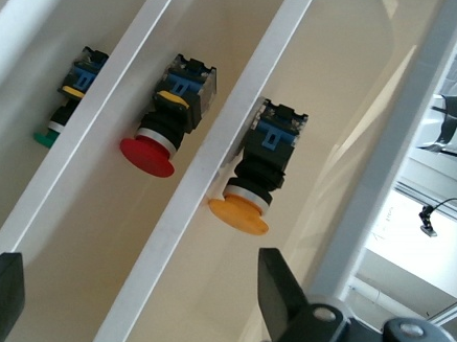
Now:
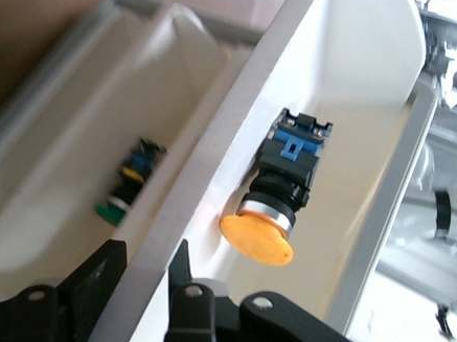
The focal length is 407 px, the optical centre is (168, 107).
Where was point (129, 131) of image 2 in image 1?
[71, 38]
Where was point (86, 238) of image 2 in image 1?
[28, 169]
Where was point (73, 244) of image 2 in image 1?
[11, 177]
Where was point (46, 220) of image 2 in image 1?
out of view
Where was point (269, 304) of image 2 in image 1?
on the gripper
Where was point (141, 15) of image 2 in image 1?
out of view
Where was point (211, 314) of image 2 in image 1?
on the gripper
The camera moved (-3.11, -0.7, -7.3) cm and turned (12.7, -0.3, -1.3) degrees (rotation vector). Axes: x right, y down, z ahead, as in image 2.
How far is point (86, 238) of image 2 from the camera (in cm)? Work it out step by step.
Match in image 1: (28, 169)
Lens distortion: small
With the camera's turn undone = (28, 169) rotated by (-12.7, 0.3, 1.3) degrees = (19, 262)
Parallax in x = 19 - 86 = -67 px
Pixels from centre = 19 - 168 = -149 px
Depth = (focal length * move right - pixels from centre * move ahead) / parallax = (407 * (-3.11) - (-149) * (-7.3)) / (-67) = (-1265.77 - 1087.7) / (-67) = -2353.47 / (-67) = 35.1 cm
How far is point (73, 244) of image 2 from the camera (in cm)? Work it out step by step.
Match in image 1: (11, 177)
Lens distortion: small
With the camera's turn undone = (11, 177) rotated by (-12.7, 0.3, 1.3) degrees = (1, 271)
Parallax in x = 1 - 73 = -72 px
Pixels from centre = 1 - 168 = -167 px
Depth = (focal length * move right - pixels from centre * move ahead) / parallax = (407 * (-3.11) - (-167) * (-7.3)) / (-72) = (-1265.77 - 1219.1) / (-72) = -2484.87 / (-72) = 34.5 cm
